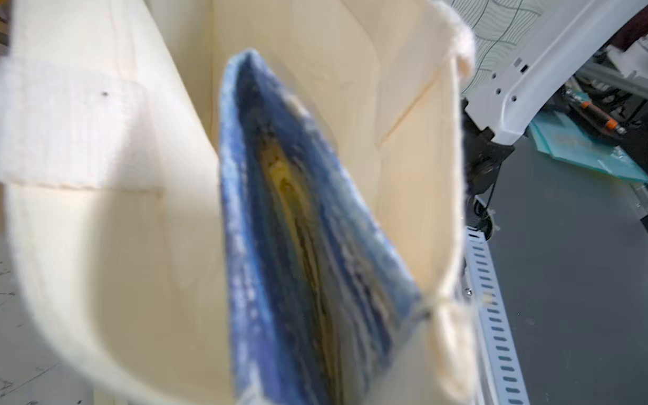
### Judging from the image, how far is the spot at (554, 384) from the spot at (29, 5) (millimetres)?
530

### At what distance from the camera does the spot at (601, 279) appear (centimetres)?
53.4

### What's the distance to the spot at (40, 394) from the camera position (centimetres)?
27.3

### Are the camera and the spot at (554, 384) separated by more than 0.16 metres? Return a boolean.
true

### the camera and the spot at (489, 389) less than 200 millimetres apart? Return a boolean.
false

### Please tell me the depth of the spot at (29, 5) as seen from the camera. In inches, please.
4.2

